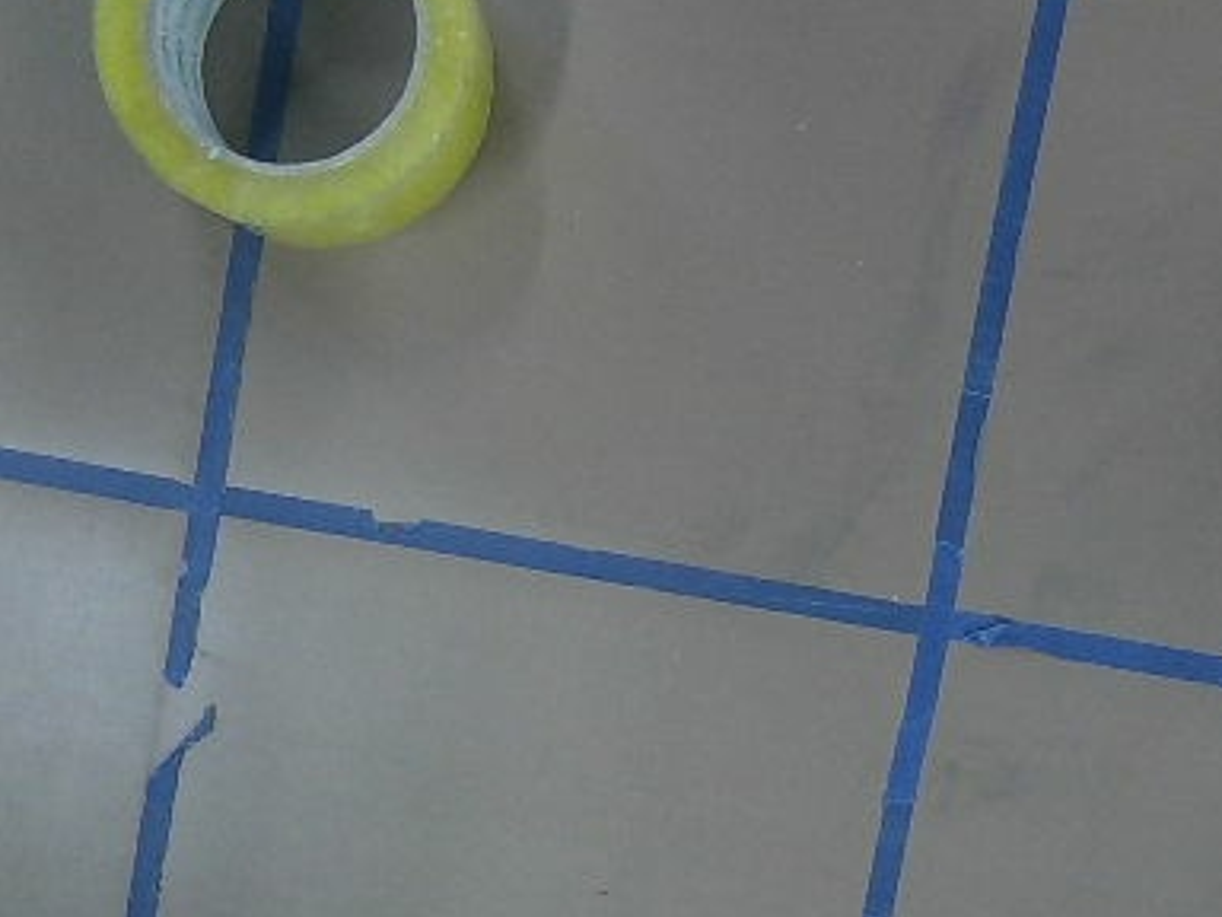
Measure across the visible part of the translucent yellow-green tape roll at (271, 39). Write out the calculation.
Actual size ≈ 11.0 cm
Edges: (97, 39), (488, 39)
Size in the image = 488 - 97 = 391 px
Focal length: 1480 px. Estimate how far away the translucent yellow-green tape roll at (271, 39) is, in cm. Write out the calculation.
Distance from the camera = focal length × actual size / size in the image = 1480 × 11.0 / 391 = 41.6 cm
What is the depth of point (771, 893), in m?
0.495
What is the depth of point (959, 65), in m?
0.472
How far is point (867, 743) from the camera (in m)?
0.491
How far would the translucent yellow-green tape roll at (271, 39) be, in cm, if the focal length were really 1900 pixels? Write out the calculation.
Distance from the camera = focal length × actual size / size in the image = 1900 × 11.0 / 391 = 53.5 cm
